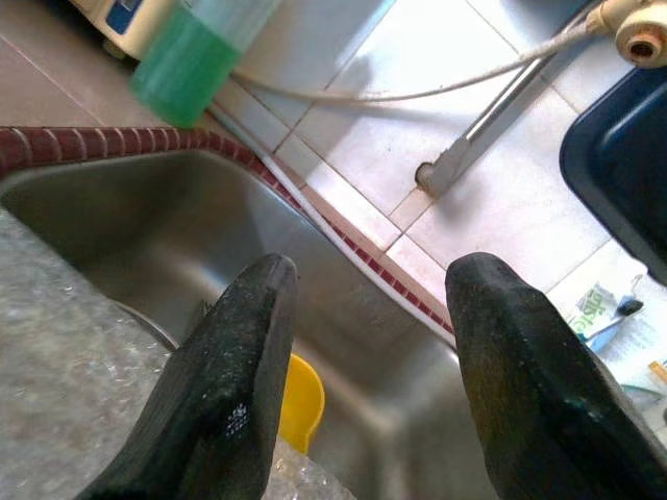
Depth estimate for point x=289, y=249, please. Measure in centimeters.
around 46.6 cm
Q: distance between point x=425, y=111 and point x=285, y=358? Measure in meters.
around 0.471 m
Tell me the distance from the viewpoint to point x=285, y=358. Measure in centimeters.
around 8.0 cm
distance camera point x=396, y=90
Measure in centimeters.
around 49.6 cm
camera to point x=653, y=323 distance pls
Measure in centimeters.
around 46.4 cm
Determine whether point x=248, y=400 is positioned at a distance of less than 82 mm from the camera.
yes
